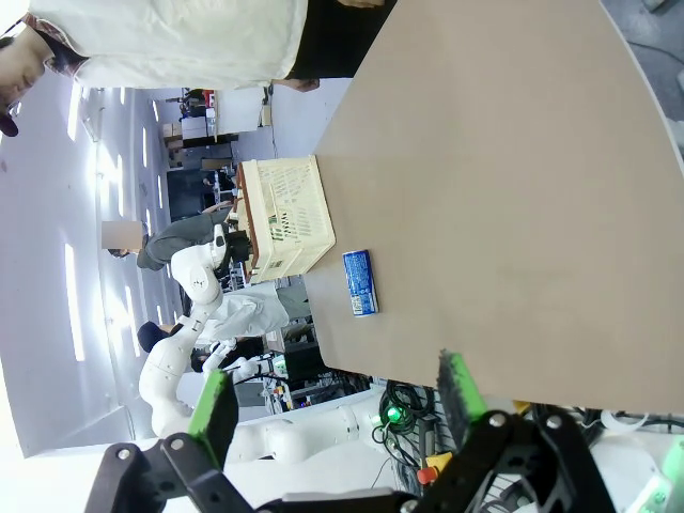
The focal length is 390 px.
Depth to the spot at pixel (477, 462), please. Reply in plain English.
0.08 meters.
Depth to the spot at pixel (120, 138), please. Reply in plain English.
4.86 meters.
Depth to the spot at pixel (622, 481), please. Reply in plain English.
0.35 meters.
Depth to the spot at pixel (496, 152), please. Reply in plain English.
0.40 meters.
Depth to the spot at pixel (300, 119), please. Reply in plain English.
3.54 meters.
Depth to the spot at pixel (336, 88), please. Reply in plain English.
2.68 meters.
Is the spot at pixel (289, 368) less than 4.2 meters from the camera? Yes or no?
Yes.
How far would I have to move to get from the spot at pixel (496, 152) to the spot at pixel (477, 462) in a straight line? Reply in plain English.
Roughly 0.39 meters.
